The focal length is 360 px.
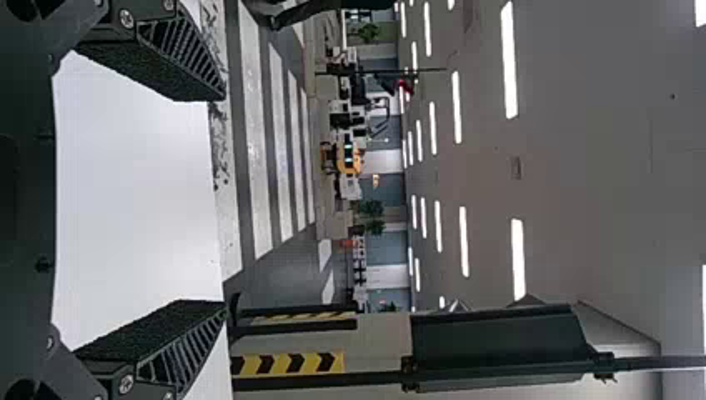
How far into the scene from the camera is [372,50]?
8849mm

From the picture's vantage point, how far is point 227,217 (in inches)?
100.40

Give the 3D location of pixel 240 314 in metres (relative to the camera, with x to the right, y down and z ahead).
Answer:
(-0.849, 0.832, 2.593)

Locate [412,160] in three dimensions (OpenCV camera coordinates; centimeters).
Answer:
(124.9, -88.1, 847.6)

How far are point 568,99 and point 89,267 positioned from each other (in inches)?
133.10

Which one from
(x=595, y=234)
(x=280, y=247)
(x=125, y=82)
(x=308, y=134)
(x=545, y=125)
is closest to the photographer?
(x=125, y=82)

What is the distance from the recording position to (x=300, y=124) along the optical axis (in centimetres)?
548.6

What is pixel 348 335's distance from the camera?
252.1 centimetres

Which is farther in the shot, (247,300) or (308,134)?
(308,134)

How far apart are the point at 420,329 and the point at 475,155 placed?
445.5 cm

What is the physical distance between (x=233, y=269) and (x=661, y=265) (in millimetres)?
2718

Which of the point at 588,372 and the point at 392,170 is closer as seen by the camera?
the point at 588,372

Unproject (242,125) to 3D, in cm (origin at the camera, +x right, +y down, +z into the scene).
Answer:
(-95.8, -59.8, 297.1)

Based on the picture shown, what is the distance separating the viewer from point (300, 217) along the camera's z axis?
5085 mm

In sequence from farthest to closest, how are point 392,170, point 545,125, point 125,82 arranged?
point 392,170 → point 545,125 → point 125,82

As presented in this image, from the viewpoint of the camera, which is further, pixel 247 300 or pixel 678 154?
pixel 247 300

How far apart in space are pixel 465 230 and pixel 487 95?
241.9 cm

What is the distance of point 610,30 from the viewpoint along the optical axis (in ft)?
7.896

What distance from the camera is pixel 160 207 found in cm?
47.1

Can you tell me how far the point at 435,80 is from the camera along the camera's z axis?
7.310 m

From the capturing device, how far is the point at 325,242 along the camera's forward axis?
7580 millimetres

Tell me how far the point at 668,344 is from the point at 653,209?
784mm

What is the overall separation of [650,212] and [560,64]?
149.9 cm
